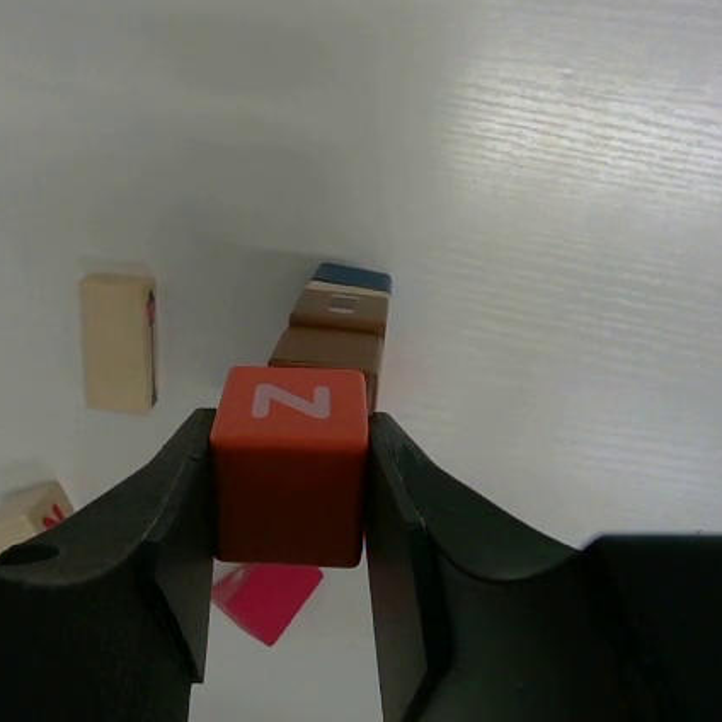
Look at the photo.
[request] For an arm entering from the left edge of the camera's view, which of the red-orange cube seen at <288, 433> or the pale wood block seen at <114, 300> is first in line?
[reply] the pale wood block
[request] Between the red-orange cube seen at <288, 433> and the pale wood block seen at <114, 300>, which has the smaller pixel column number, counting from the image's left edge: the pale wood block seen at <114, 300> or the red-orange cube seen at <288, 433>?
[reply] the pale wood block
[request] If you rotated this photo by 180 degrees, would the brown block seen at <343, 309> be the higher of the two, compared with the red-orange cube seen at <288, 433>?
[reply] no
[request] If the arm drove the camera straight at either of the red-orange cube seen at <288, 433> or the pale wood block seen at <114, 300> at the same speed, which would leave less time to stop before impact?
[reply] the red-orange cube
[request] If the brown block seen at <343, 309> were put where the red-orange cube seen at <288, 433> is and the red-orange cube seen at <288, 433> where the brown block seen at <343, 309> is, would the red-orange cube seen at <288, 433> be moving away from the camera?
[reply] yes
